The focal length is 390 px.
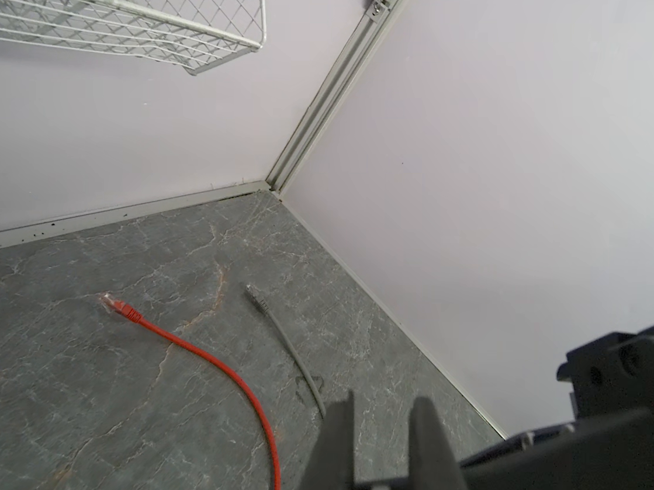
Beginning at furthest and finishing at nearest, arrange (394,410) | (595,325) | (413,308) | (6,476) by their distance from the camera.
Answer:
(413,308) → (595,325) → (394,410) → (6,476)

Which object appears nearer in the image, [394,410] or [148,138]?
[148,138]

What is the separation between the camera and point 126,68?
41.5 centimetres

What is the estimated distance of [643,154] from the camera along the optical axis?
526mm

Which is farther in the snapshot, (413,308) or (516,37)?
(413,308)

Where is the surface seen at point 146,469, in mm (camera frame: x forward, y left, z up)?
(363, 144, -168)

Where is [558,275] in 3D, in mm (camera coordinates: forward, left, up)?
(622, -385, -47)

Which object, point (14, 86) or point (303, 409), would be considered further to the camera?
point (303, 409)

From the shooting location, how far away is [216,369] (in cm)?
45.5

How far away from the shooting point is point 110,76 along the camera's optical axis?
0.41 metres

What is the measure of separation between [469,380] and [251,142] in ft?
1.83

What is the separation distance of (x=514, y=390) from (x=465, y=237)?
0.880ft

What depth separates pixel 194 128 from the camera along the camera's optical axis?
0.55m

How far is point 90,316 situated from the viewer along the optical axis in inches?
16.58

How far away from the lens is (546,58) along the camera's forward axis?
21.70 inches

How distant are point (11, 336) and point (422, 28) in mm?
642

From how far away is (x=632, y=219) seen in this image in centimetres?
55.3

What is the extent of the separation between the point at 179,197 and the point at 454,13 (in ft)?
1.68

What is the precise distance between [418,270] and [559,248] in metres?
0.24

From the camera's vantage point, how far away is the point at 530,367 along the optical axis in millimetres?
675

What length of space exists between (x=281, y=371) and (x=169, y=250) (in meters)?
0.20

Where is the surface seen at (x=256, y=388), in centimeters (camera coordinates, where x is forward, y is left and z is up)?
(46.6, 7.3, -14.4)

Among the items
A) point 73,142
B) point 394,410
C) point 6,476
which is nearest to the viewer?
point 6,476
